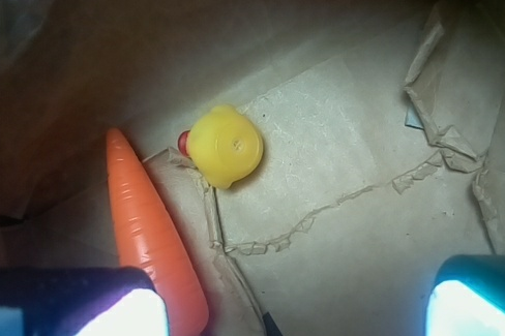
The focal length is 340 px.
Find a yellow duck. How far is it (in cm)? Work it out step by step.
Pixel: (226, 145)
Endpoints: (202, 118), (249, 175)
Size in the image = sqrt((249 - 202)^2 + (175 - 118)^2) = 74 px
Real size ≈ 3.1 cm
Distance from the camera = focal length * real size / size in the image = 340 * 3.1 / 74 = 14.2 cm
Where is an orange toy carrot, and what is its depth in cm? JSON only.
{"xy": [151, 226], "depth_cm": 13.8}
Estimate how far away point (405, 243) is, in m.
0.15
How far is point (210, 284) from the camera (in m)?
0.15
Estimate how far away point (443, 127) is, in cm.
14.8
